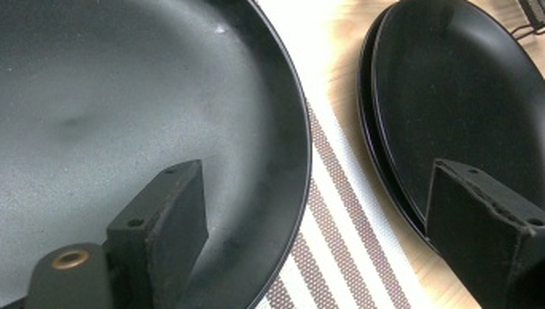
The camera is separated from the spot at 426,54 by 25.4 cm.
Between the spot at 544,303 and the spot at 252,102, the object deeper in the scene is the spot at 252,102.
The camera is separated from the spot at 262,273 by 14.6 cm.
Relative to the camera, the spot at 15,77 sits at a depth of 14.9 cm.
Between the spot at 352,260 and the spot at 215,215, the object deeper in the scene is the spot at 352,260.
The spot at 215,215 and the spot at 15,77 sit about 10.3 cm from each other.
